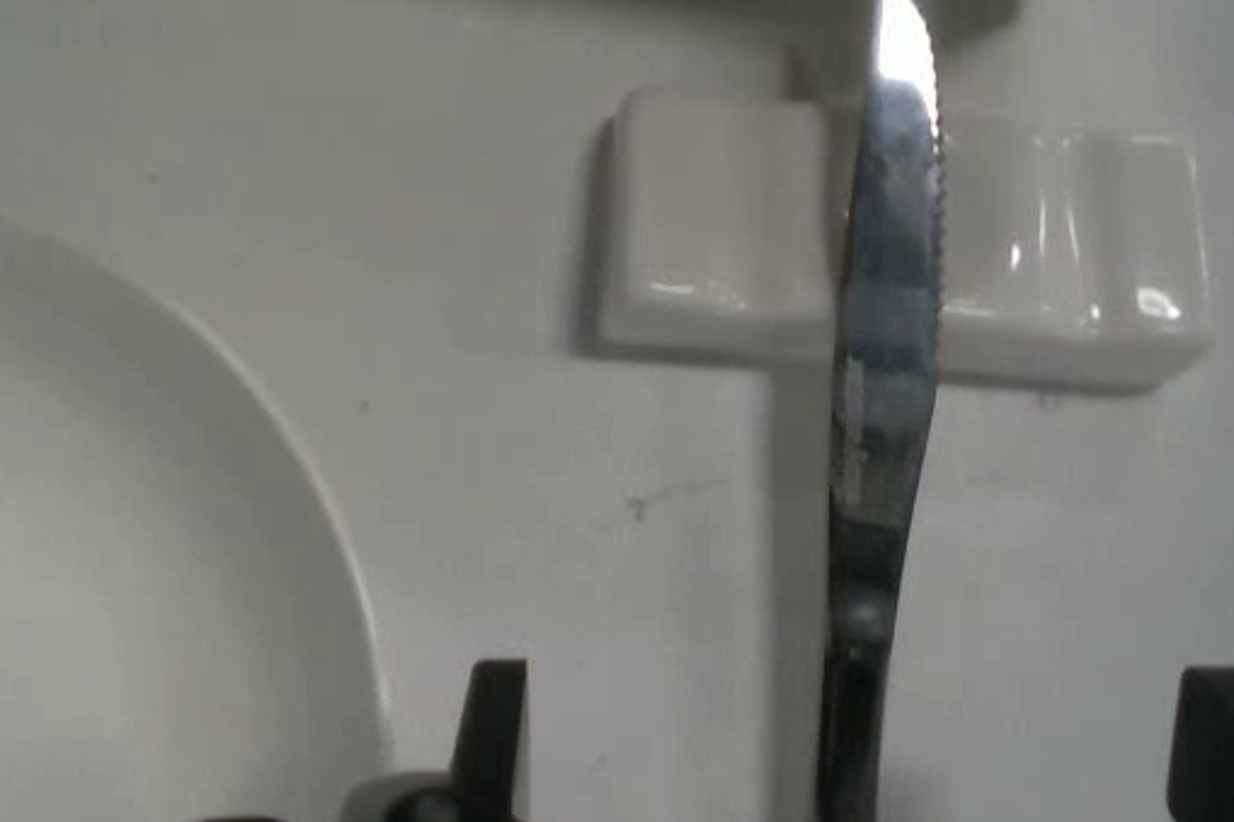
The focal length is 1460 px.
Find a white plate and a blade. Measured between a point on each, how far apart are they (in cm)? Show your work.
White plate: at (81, 612), depth ≈ 23.1 cm
Blade: at (890, 294), depth ≈ 23.9 cm
Offset across the image ≈ 13.8 cm
Depth offset = 23.9 - 23.1 = 0.8 cm
Distance = sqrt(offset across the image^2 + depth offset^2) = sqrt(13.8^2 + 0.8^2) = 13.8 cm
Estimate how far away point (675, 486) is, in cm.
25.1
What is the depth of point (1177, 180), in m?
0.252
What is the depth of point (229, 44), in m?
0.261
